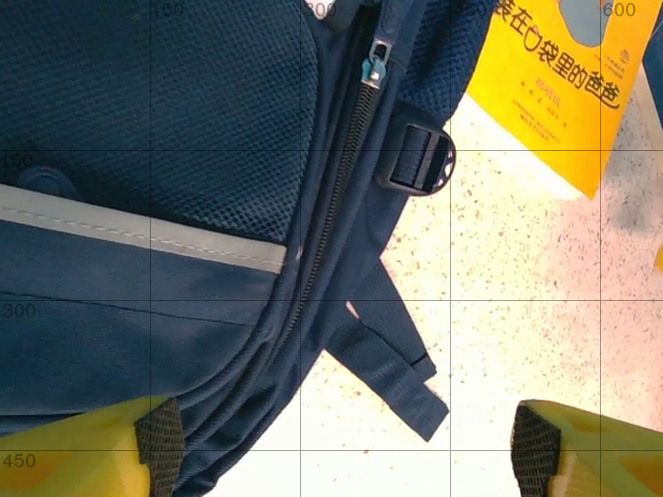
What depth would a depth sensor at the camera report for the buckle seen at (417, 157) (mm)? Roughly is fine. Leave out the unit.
214

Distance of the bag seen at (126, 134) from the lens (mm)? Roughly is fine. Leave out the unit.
137

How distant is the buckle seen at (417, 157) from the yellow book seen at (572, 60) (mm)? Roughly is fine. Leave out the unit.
158

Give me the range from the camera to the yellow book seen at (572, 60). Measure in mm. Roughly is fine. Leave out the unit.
295

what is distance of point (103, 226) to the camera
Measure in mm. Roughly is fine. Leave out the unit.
137

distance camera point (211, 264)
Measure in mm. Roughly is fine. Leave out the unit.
151

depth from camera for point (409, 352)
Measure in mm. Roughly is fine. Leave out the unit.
273

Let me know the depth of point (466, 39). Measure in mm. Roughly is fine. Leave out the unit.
217

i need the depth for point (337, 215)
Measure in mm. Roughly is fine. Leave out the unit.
195

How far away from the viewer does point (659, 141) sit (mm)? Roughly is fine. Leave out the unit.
382

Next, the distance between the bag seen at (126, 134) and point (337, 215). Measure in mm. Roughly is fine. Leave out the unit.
86

